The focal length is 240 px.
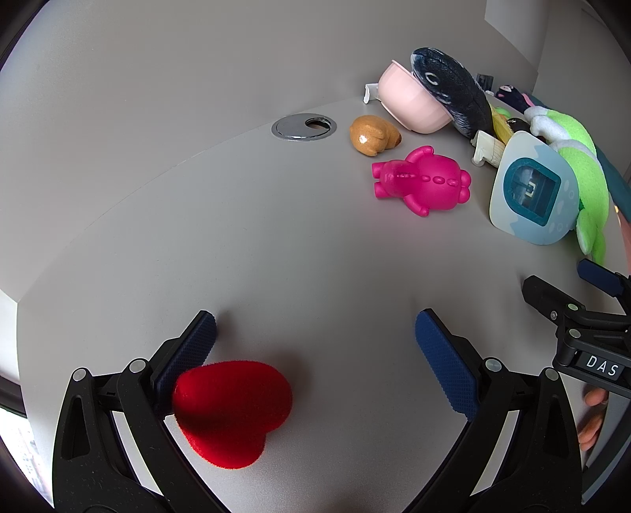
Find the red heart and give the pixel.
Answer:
(230, 410)

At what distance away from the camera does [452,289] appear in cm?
11.5

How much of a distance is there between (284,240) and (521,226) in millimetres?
164

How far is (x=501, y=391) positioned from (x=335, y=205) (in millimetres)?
132

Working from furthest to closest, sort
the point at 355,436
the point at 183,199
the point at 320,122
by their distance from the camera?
1. the point at 320,122
2. the point at 183,199
3. the point at 355,436

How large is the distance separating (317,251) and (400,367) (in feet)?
0.240

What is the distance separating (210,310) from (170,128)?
179 mm

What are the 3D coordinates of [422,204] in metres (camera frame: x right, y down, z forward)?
(0.064, -0.030, 0.135)

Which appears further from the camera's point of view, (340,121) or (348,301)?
(340,121)

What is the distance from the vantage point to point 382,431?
8.0 centimetres

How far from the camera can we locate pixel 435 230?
0.451 ft

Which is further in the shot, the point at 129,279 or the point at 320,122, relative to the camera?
the point at 320,122

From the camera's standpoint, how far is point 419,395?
87 mm

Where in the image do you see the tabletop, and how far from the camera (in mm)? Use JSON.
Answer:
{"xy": [276, 245], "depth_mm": 134}

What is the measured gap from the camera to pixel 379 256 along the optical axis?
0.421 feet

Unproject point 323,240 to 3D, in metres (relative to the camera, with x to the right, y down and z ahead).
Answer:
(0.003, -0.007, 0.135)

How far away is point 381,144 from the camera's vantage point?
0.170 m

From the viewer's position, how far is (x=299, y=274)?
12.4cm

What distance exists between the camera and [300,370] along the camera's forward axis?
9.7cm
